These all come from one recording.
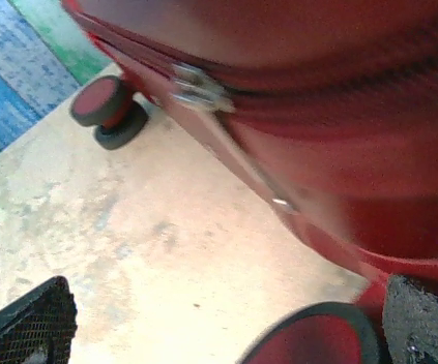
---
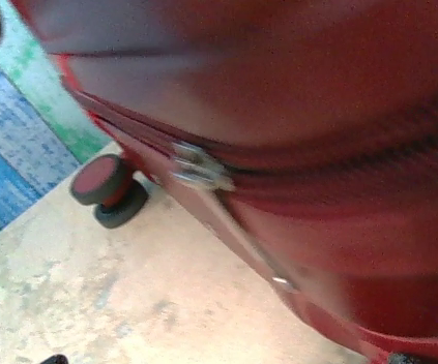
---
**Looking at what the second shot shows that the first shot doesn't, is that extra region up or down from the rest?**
up

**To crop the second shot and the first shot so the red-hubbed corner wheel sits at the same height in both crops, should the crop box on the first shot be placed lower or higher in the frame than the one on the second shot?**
higher

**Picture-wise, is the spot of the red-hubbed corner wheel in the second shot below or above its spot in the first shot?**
below

